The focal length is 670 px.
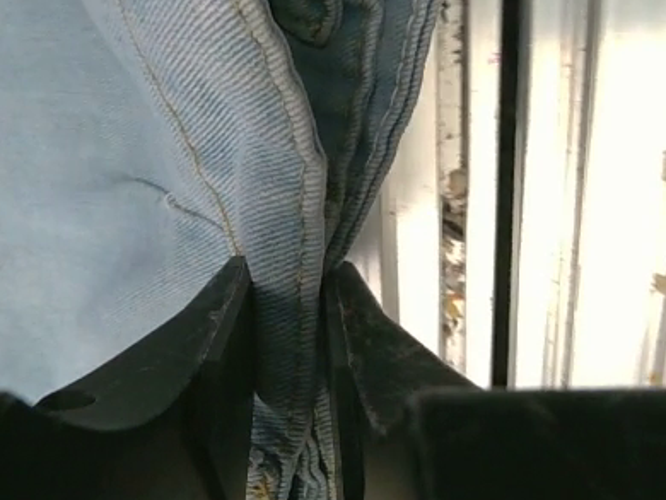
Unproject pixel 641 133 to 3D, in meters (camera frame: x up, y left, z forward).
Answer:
(0.033, -0.088, 0.189)

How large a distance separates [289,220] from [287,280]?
0.012m

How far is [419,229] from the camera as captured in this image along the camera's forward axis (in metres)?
0.216

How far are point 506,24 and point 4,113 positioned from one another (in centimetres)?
16.5

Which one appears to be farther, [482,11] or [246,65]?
[482,11]

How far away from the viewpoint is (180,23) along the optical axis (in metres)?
0.123

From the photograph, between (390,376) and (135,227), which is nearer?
(390,376)

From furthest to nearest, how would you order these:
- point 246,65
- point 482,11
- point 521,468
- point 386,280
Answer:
point 386,280 → point 482,11 → point 246,65 → point 521,468

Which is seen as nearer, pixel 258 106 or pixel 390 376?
pixel 390 376

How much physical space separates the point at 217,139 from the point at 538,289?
128mm

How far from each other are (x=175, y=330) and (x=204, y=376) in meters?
0.016

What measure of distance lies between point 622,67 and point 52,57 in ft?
0.561

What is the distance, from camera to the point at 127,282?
0.223 m

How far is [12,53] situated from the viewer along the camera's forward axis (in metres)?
0.209

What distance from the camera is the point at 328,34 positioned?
14.5 centimetres

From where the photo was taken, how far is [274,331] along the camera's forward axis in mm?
131

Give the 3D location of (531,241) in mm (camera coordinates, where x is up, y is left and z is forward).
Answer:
(3, -62, 210)

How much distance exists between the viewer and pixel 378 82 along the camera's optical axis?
0.146m

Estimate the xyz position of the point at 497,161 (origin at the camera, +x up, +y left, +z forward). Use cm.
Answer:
(2.7, -5.0, 20.2)

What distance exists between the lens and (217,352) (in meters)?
0.093

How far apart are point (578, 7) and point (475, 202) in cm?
6.4

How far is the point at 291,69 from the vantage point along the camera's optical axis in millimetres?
121

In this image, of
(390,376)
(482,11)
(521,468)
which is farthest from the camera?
(482,11)
